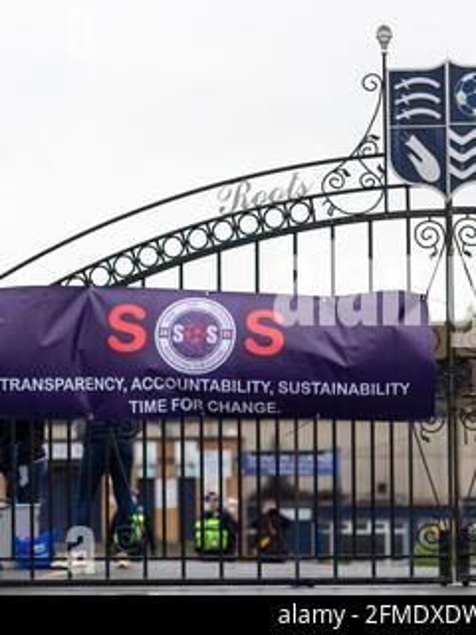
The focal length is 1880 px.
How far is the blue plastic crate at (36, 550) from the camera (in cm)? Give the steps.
Endpoints: (13, 549), (54, 549)
Real size ≈ 30.4 cm
Apparent size = 54 − 13 = 41 px
Depth = focal length × real size ÷ apparent size = 1880 × 30.4 ÷ 41 = 1394.0 cm
